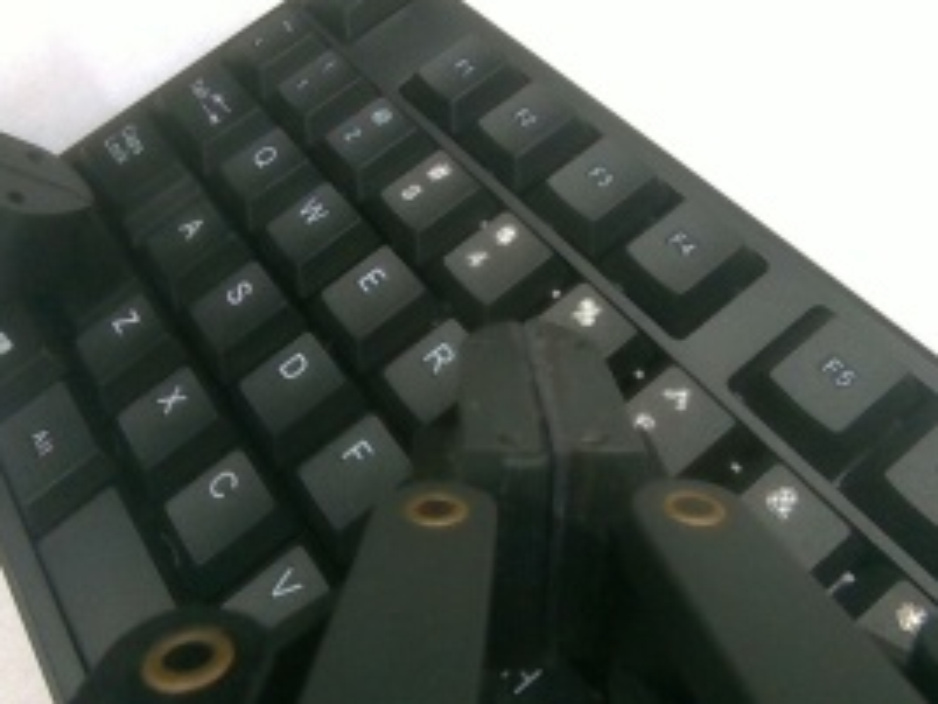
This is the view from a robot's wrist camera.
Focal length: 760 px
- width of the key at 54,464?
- Approx. 1.5 cm.
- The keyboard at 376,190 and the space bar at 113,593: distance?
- Approx. 7.7 cm.
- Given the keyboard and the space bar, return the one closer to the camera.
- The space bar.
